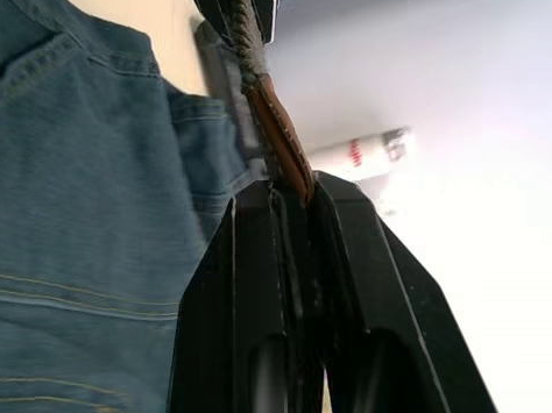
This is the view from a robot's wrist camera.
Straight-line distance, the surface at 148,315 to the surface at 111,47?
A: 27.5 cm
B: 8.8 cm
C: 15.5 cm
C: 15.5 cm

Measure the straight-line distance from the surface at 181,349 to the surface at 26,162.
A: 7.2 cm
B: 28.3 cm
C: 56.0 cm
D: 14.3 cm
D: 14.3 cm

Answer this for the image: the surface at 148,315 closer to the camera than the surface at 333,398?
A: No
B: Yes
A: No

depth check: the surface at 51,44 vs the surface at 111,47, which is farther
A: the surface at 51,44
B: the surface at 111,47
B: the surface at 111,47

